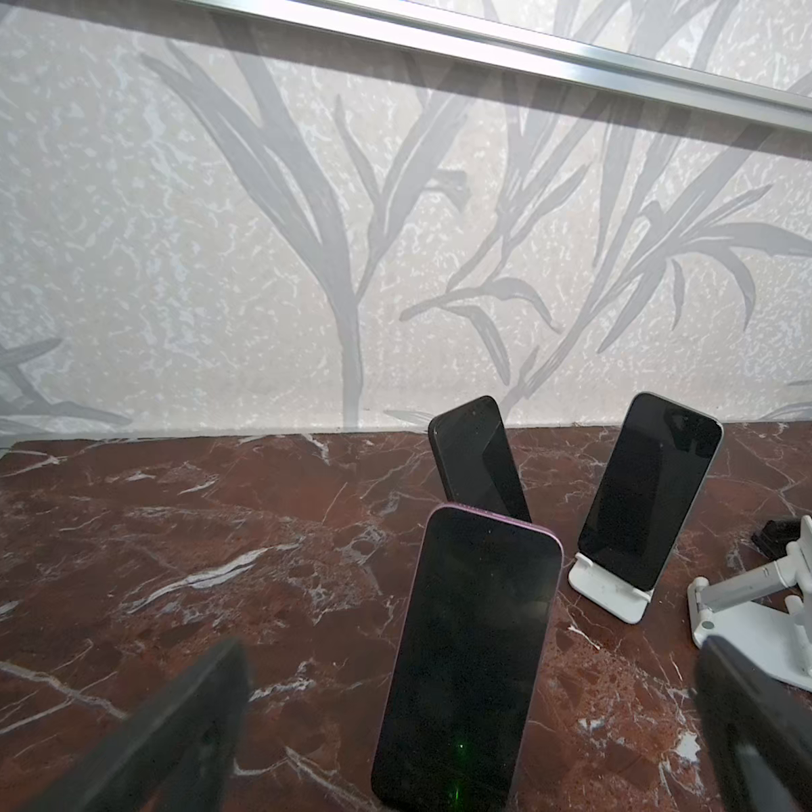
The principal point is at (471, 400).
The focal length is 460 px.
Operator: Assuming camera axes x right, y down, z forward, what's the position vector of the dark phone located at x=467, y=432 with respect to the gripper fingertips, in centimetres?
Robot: (-0.3, -3.1, 23.3)
